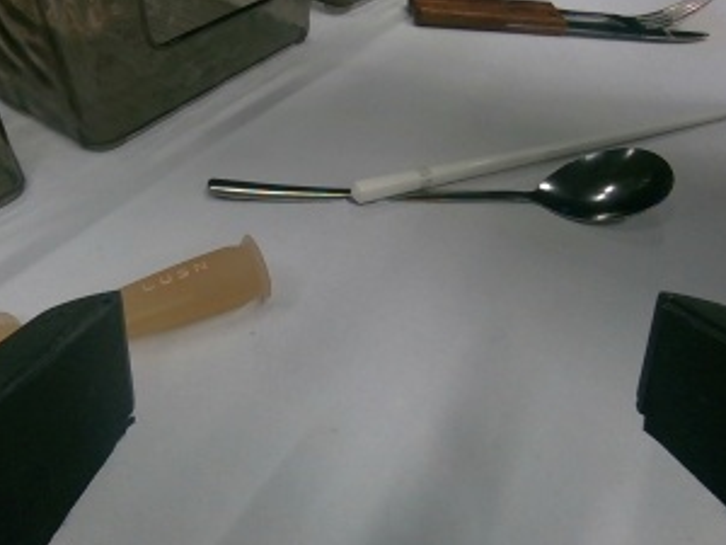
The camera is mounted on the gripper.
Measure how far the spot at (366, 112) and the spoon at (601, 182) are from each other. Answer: 110 mm
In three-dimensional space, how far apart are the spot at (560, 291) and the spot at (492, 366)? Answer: 46 mm
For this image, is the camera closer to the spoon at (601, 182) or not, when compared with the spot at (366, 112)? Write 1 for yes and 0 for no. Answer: 1
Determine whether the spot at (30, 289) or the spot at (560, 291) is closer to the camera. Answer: the spot at (30, 289)
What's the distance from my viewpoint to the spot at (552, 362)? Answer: 174 mm
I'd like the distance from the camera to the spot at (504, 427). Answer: 156 mm
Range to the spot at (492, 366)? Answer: 169 mm
